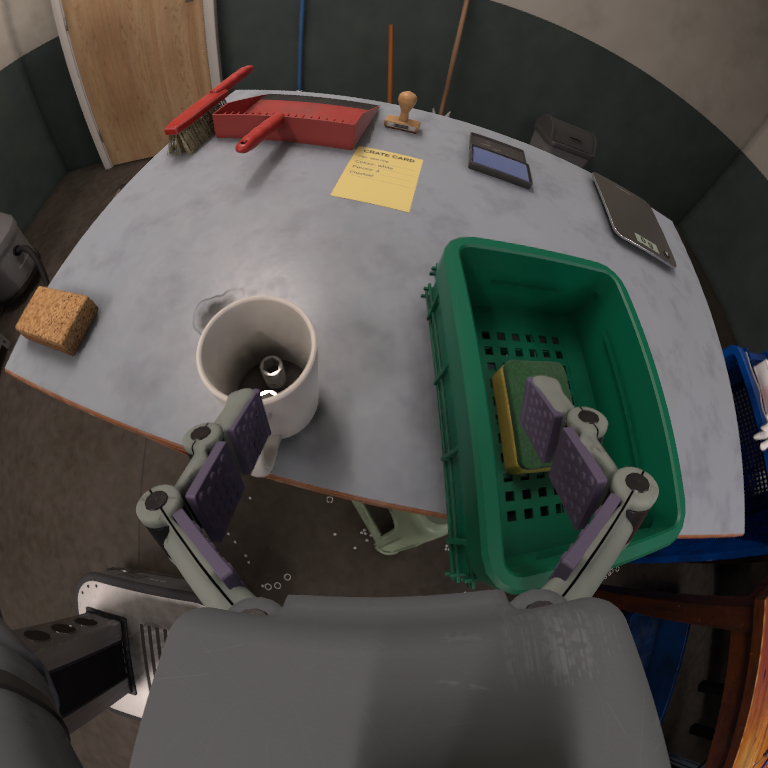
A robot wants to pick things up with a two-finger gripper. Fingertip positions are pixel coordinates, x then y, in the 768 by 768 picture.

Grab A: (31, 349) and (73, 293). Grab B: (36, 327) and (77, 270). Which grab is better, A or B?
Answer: A

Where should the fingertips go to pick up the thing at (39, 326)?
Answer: [[52, 361], [84, 293]]

